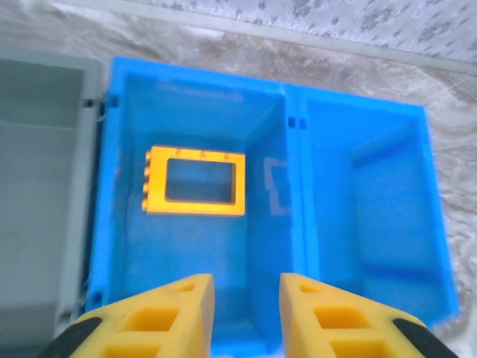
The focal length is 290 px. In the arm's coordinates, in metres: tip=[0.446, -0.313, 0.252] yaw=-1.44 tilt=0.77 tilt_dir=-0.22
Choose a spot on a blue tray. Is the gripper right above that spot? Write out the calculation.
Blue tray: at (365, 224)
Going straight down, the gripper lands at: (176, 269)
Gap right in the picture ~ 0.228 m
Gap up in the picture ~ 0.053 m
Picture right, in the arm's axes = (cos(yaw), sin(yaw)) = (cos(-1.44), sin(-1.44)) = (0.130, -0.991)
Picture up, in the arm's axes = (-sin(yaw), cos(yaw)) = (0.991, 0.130)
Move = gap right * picture right + gap up * picture up = 0.228 * (0.130, -0.991) + 0.053 * (0.991, 0.130) = (0.082, -0.219) m
Goal = tip + move = (0.446, -0.313) + (0.082, -0.219) = (0.528, -0.532) m
Distance to move = sqrt(0.082**2 + (-0.219)**2) = 0.234 m
Lined up (within 0.02 m)? 0.234 >= 0.02, so no
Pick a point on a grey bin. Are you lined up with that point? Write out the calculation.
Grey bin: at (37, 186)
Going straight down, the gripper lands at: (176, 269)
Gap right in the picture ~ -0.136 m
Gap up in the picture ~ 0.076 m
Picture right, in the arm's axes = (cos(yaw), sin(yaw)) = (cos(-1.44), sin(-1.44)) = (0.130, -0.991)
Picture up, in the arm's axes = (-sin(yaw), cos(yaw)) = (0.991, 0.130)
Move = gap right * picture right + gap up * picture up = -0.136 * (0.130, -0.991) + 0.076 * (0.991, 0.130) = (0.058, 0.145) m
Goal = tip + move = (0.446, -0.313) + (0.058, 0.145) = (0.504, -0.168) m
Distance to move = sqrt(0.058**2 + 0.145**2) = 0.156 m
Lined up (within 0.02 m)? 0.156 >= 0.02, so no
